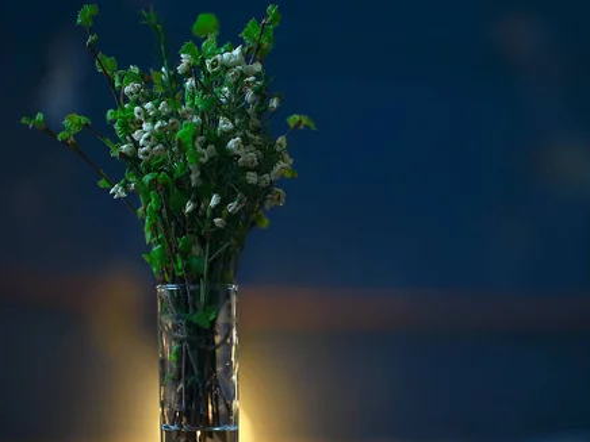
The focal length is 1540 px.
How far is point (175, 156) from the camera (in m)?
0.844
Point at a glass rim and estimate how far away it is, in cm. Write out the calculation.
Pixel: (195, 287)
Edge pixels: (156, 287), (237, 287)
Apparent span = 237 - 156 = 81 px
Actual span ≈ 4.4 cm
Distance = focal length × actual span / apparent span = 1540 × 4.4 / 81 = 83.7 cm
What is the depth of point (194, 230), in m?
0.845
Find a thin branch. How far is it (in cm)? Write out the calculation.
Pixel: (87, 161)
Edge pixels: (43, 126), (135, 212)
Apparent span = √((135 - 43)² + (212 - 126)²) = 126 px
Actual span ≈ 7.0 cm
Distance = focal length × actual span / apparent span = 1540 × 7.0 / 126 = 85.6 cm
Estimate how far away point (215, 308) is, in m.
0.841
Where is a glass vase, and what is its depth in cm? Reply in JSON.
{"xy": [198, 398], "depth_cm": 84.3}
